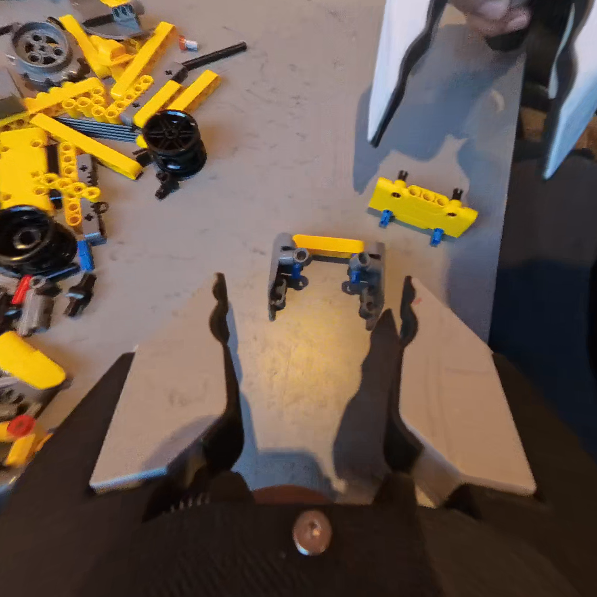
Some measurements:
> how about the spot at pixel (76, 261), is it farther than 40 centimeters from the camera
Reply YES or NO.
NO
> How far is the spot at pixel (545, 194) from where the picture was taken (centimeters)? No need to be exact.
about 31 centimeters
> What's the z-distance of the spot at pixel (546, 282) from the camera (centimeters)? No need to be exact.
about 28 centimeters
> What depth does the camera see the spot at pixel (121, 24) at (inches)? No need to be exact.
about 9 inches
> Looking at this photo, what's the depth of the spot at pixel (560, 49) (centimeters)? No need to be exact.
about 15 centimeters
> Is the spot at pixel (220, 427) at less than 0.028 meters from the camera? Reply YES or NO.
NO
